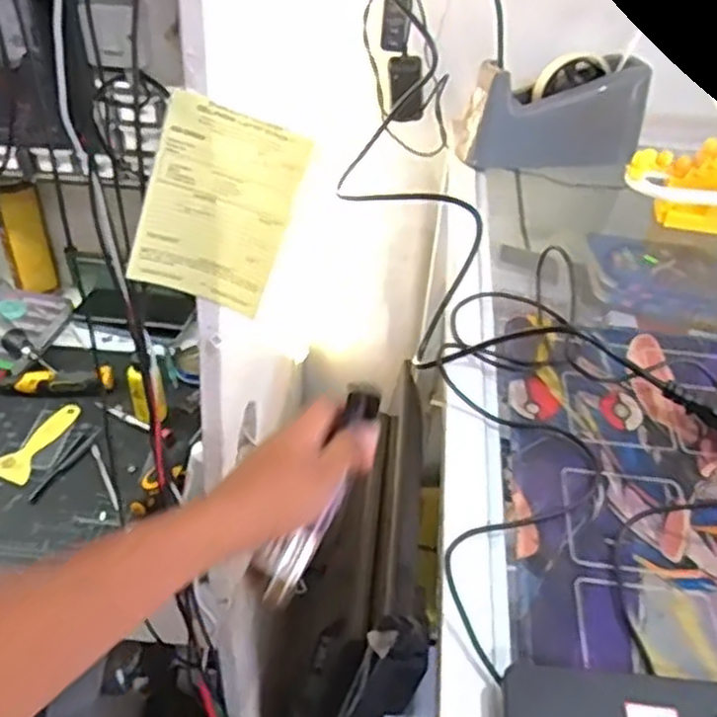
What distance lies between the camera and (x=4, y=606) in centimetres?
36.9

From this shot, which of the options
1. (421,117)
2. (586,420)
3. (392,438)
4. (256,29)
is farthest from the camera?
(392,438)

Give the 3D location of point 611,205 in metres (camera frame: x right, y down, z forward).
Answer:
(0.304, -0.183, 0.901)

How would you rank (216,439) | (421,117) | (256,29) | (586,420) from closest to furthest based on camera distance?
(586,420)
(216,439)
(256,29)
(421,117)

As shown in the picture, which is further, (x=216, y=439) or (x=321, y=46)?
(x=321, y=46)

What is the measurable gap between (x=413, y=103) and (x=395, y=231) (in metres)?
0.230

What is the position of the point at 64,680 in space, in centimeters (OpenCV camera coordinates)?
(-15.7, 17.2, 40.0)

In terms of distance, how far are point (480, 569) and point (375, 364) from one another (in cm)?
70.4

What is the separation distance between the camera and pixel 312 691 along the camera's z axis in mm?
1006

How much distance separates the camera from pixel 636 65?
2.575 feet

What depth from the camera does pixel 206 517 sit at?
44.9cm

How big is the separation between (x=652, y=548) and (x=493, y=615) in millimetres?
107

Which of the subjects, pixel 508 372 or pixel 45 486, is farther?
pixel 45 486

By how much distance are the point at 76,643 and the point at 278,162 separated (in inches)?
13.01

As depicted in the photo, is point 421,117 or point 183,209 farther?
point 421,117

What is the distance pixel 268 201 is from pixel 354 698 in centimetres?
66.9

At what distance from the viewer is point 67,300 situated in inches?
40.95

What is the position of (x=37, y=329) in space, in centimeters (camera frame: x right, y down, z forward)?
(-43.2, -3.9, 100.8)

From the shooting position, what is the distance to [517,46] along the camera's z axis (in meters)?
0.804

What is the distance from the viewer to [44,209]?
3.325 feet

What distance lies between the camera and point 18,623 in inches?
14.65

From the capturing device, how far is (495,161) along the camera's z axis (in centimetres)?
79.7

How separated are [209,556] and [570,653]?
215 mm
